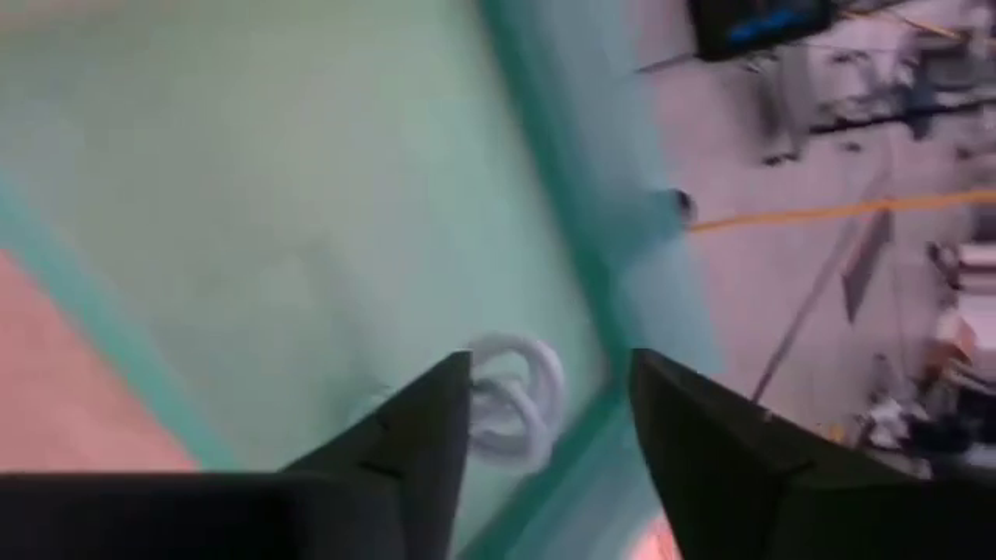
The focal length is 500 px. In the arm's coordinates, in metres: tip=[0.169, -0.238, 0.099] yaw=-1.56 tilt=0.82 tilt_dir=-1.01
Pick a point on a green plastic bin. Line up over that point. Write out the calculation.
Green plastic bin: at (280, 234)
Where the gripper would land: (351, 340)
Error right in the picture ≈ -0.026 m
Error up in the picture ≈ 0.036 m
Picture right, in the arm's axes = (cos(yaw), sin(yaw)) = (cos(-1.56), sin(-1.56)) = (0.011, -1.000)
Picture up, in the arm's axes = (-sin(yaw), cos(yaw)) = (1.000, 0.011)
Move = error right × picture right + error up × picture up = -0.026 × (0.011, -1.000) + 0.036 × (1.000, 0.011) = (0.036, 0.026) m
Target = tip + move = (0.169, -0.238) + (0.036, 0.026) = (0.205, -0.212) m
Length of the move = √(0.036² + 0.026²) = 0.044 m
Lined up before moving (within 0.02 m)? 0.044 ≥ 0.02, so no
